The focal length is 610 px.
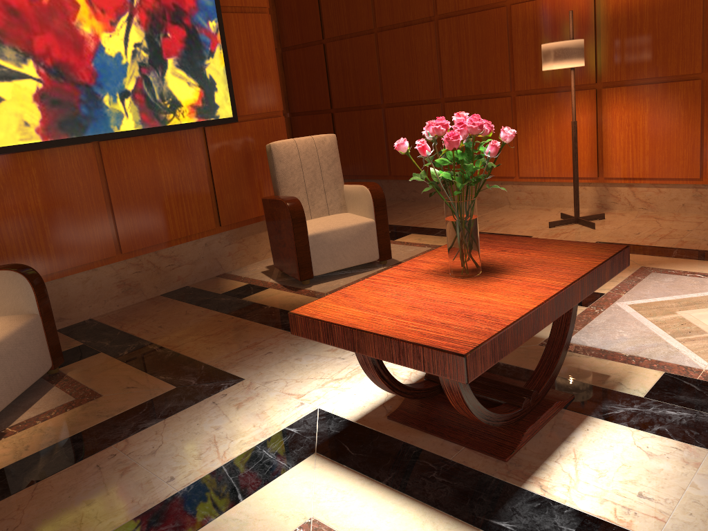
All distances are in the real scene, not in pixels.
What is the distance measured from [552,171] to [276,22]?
403cm

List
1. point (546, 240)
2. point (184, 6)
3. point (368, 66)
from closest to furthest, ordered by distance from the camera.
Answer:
point (546, 240), point (184, 6), point (368, 66)

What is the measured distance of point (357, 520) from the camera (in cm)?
183

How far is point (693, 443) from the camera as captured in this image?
6.59ft

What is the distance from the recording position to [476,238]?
2.22 m

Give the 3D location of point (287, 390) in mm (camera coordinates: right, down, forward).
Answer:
(-294, 662, 2704)

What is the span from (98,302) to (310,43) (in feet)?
14.6

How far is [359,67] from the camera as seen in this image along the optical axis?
271 inches

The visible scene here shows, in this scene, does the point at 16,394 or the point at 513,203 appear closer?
the point at 16,394

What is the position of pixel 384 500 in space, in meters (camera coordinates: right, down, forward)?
(0.10, 0.81, 1.91)

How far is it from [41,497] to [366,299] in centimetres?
133

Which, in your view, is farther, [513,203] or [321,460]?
[513,203]

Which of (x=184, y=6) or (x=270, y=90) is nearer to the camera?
(x=184, y=6)

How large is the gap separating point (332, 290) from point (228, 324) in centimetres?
76

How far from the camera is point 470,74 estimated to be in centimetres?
594

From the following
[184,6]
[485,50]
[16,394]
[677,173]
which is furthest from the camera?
[485,50]

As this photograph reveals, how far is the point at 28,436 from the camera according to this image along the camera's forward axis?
2.57 meters

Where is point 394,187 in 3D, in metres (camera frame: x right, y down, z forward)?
(0.46, -0.62, 7.03)

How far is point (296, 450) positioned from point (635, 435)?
3.88 feet

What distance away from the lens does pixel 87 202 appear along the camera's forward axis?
12.9 feet

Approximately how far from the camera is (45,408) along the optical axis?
9.19 feet

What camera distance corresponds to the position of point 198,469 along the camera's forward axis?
7.18 feet

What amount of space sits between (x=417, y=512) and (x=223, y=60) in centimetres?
360
